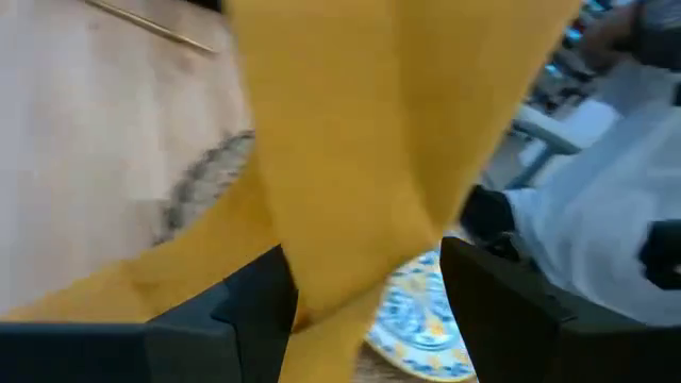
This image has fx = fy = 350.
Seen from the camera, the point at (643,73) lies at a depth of 601 mm.
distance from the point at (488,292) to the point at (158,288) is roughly 202 mm
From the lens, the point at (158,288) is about 212 mm away.
